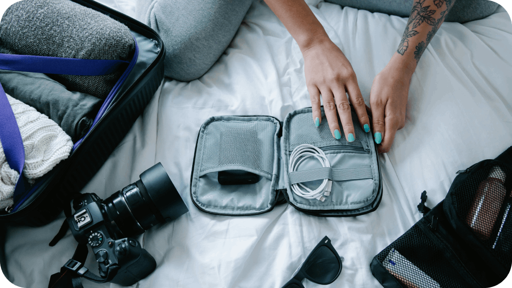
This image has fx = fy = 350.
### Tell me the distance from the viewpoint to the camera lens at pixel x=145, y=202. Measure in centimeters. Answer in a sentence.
The camera lens at pixel x=145, y=202 sits 49.2 cm from the camera.

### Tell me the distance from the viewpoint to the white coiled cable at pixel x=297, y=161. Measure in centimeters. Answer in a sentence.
The white coiled cable at pixel x=297, y=161 sits 53.9 cm from the camera.

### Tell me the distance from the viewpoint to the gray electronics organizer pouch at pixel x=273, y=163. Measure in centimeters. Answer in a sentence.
The gray electronics organizer pouch at pixel x=273, y=163 sits 55.3 cm from the camera.

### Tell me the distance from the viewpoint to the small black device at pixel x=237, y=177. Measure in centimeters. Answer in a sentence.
The small black device at pixel x=237, y=177 sits 53.2 cm from the camera.

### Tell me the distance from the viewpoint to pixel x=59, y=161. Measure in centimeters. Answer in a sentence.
Pixel x=59, y=161 sits 47.6 cm from the camera.

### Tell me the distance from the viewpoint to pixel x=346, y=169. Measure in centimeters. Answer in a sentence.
Pixel x=346, y=169 sits 51.9 cm from the camera.

